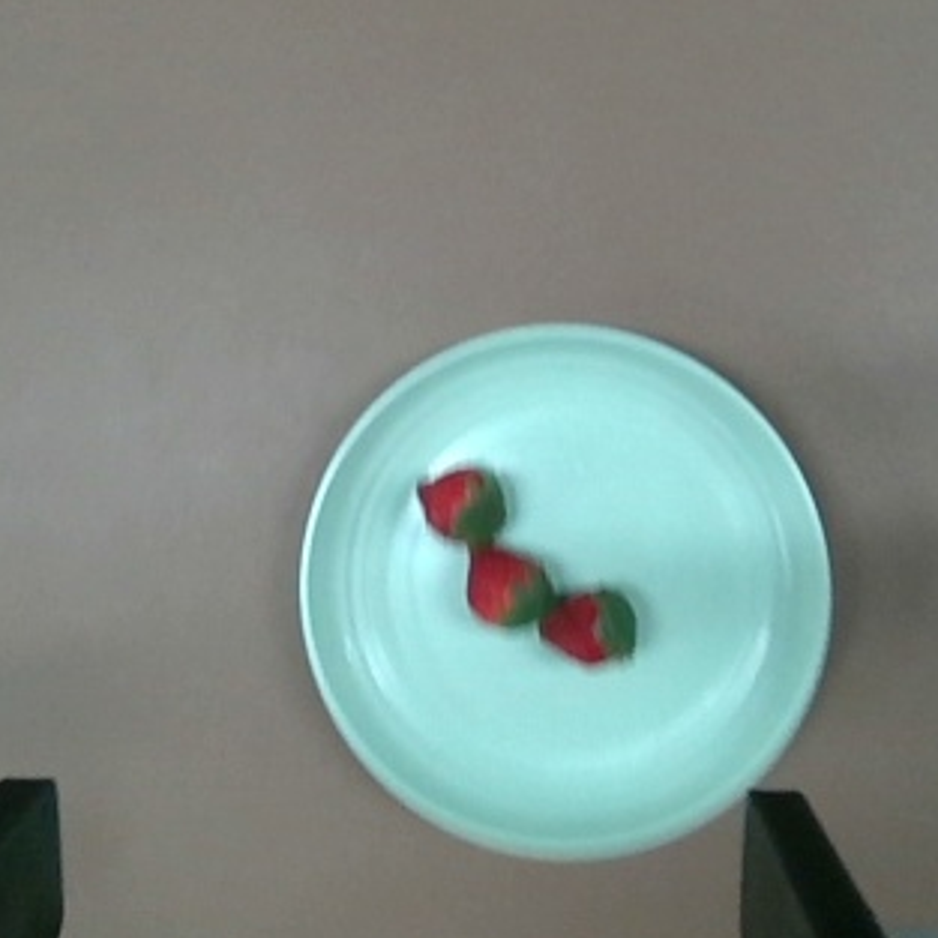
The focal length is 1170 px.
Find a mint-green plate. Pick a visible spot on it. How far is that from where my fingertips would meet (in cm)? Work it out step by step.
Where the fingertips would meet: pixel (403, 853), depth ~ 16.4 cm
Mint-green plate: pixel (657, 489), depth ~ 45.5 cm
Forward = object depth - fingertip depth = 45.5 - 16.4 = 29.1 cm
Right of the fingertips ~ 8.1 cm
Down from the fingertips ~ -3.3 cm
Straight-line distance = sqrt(forward**2 + right**2 + down**2) = sqrt(29.1**2 + 8.1**2 + (-3.3)**2) = 30.4 cm
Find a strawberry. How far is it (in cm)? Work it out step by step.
Location: (591, 624)
Opposite edges: (540, 627), (633, 627)
Apparent size = 633 - 540 = 93 px
Real size ~ 3.5 cm
Depth = focal length * real size / apparent size = 1170 * 3.5 / 93 = 44.0 cm
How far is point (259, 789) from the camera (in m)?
0.472
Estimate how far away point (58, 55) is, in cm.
47.7
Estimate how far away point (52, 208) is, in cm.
47.7
